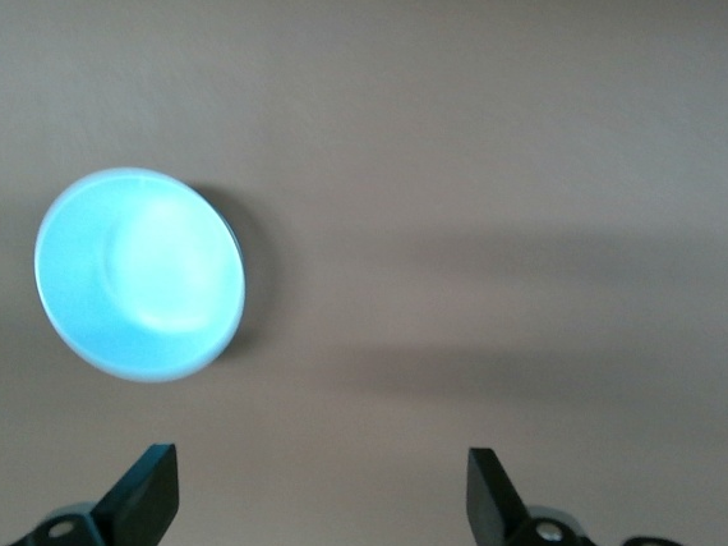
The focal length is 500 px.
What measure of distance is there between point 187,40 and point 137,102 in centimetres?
4.9

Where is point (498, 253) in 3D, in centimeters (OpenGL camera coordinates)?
(8.7, 1.2, -32.0)

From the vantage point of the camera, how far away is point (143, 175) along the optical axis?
0.884ft

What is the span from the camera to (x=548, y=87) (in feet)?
0.984

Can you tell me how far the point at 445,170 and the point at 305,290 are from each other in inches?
4.63

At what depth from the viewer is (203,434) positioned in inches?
13.59

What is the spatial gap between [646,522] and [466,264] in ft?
0.777

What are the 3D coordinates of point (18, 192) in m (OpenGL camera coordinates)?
(-0.222, 0.052, -0.313)

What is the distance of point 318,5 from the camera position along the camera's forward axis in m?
0.292

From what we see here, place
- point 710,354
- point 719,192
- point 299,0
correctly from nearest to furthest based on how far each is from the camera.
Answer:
point 299,0
point 719,192
point 710,354

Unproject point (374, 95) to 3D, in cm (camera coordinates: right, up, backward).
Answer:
(0.6, 10.8, -30.1)

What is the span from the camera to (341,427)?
0.343 metres

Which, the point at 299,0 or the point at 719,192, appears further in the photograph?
the point at 719,192

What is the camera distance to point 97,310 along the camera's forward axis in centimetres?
30.6

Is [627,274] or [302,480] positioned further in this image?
[302,480]

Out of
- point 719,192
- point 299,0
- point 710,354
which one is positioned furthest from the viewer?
point 710,354

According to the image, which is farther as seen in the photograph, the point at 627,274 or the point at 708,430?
the point at 708,430

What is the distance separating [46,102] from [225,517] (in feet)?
1.000

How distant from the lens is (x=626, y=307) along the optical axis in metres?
0.326

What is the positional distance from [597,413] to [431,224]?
17.7 centimetres

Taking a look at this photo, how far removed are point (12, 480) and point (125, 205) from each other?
22.9 centimetres

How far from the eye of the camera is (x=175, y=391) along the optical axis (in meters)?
0.339

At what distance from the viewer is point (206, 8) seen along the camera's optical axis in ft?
0.957
